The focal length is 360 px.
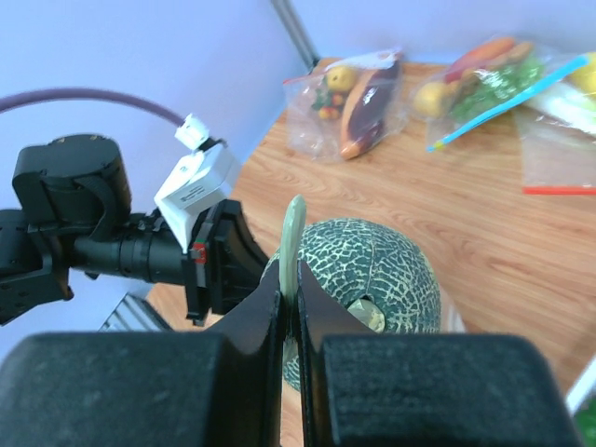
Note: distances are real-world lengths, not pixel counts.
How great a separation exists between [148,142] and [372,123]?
436mm

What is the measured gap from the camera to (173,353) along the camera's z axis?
1.27 inches

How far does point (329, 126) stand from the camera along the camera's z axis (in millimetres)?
719

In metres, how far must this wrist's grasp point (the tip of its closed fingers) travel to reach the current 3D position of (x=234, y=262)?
0.14

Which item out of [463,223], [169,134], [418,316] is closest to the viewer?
[418,316]

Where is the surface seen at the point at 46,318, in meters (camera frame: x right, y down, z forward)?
(-0.483, 0.189, 0.693)

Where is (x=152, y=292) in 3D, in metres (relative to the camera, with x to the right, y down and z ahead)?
(-0.300, 0.150, 0.760)

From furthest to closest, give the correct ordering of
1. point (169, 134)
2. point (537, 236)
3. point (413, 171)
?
point (169, 134) → point (413, 171) → point (537, 236)

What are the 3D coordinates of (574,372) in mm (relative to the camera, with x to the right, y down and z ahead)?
(302, 163, 384)

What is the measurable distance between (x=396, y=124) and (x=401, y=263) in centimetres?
52.2

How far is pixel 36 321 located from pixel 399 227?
2.272ft

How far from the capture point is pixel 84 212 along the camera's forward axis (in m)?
0.26

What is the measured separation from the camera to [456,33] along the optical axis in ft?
2.10

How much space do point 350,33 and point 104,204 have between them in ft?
2.35

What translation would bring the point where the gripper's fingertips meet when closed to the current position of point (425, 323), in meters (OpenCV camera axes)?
(0.068, 0.031, 0.034)

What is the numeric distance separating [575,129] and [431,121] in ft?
0.61

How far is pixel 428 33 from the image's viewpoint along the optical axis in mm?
676

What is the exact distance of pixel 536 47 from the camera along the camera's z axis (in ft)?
1.71

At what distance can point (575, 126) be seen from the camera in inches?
19.07

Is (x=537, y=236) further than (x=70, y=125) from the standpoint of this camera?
No

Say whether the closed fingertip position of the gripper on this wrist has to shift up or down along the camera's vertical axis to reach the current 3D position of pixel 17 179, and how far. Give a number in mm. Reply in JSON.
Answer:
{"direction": "up", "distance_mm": 48}

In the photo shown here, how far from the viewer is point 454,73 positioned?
1.905ft

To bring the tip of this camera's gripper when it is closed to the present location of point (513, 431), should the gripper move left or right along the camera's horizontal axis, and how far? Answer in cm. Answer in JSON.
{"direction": "right", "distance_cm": 1.8}

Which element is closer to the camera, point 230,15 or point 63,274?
point 63,274

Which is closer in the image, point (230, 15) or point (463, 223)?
point (463, 223)

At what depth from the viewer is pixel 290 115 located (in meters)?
0.73

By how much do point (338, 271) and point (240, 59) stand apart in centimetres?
74.5
